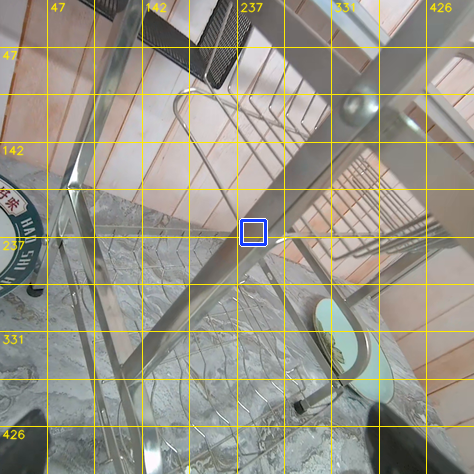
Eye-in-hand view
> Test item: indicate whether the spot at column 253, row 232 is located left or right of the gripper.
right
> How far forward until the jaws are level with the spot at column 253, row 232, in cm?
4.5 cm
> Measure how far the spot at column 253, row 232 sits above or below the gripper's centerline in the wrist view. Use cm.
up: 3.6 cm
